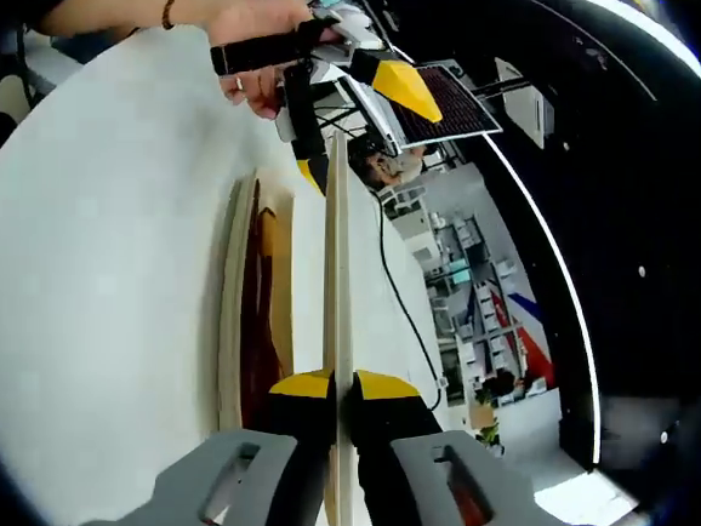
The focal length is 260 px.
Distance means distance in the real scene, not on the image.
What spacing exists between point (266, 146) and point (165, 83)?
143 millimetres

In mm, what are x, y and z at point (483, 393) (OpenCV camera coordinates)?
(1614, 1599, 2513)

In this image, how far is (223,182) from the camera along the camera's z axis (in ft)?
0.605

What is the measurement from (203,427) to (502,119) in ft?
15.777

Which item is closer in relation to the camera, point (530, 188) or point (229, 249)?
point (229, 249)

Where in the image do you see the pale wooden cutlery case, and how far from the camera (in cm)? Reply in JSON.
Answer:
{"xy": [238, 318], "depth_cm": 14.0}

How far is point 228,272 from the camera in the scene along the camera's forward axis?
0.525ft

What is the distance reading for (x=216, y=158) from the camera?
0.181m

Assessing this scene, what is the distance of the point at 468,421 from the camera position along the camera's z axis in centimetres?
216.2

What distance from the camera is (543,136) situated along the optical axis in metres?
2.056

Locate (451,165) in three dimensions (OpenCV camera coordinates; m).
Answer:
(2.499, -2.378, 5.606)

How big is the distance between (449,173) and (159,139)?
20.747ft

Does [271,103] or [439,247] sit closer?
[271,103]

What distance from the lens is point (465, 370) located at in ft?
8.326

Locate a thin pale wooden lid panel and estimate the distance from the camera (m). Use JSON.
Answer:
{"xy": [338, 329], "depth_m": 0.101}

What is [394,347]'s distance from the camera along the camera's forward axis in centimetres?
45.2

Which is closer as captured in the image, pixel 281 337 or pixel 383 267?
pixel 281 337

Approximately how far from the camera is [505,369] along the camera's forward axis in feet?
12.505

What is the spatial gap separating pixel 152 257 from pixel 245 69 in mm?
158

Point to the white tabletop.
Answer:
[95,268]
